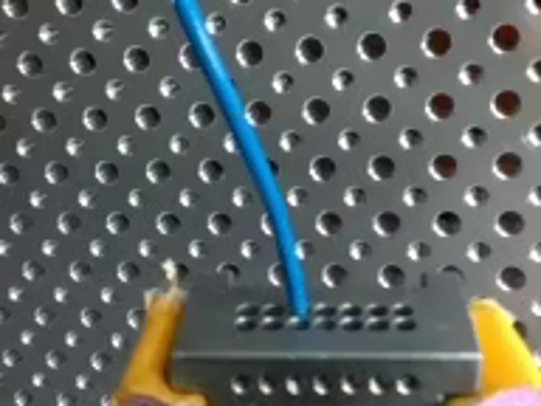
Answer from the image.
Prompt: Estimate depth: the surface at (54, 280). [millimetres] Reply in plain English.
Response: It's 333 mm away.

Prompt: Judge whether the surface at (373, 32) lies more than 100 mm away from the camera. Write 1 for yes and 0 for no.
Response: 1

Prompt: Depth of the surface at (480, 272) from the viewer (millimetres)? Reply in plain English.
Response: Its depth is about 281 mm.

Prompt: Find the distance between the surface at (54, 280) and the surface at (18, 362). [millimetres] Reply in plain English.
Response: 47 mm or so.

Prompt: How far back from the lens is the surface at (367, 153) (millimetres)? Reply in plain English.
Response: Roughly 276 mm.

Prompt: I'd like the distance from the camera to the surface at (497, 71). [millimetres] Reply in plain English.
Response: About 254 mm.

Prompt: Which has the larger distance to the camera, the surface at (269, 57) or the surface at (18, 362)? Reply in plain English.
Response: The surface at (18, 362) is further away.

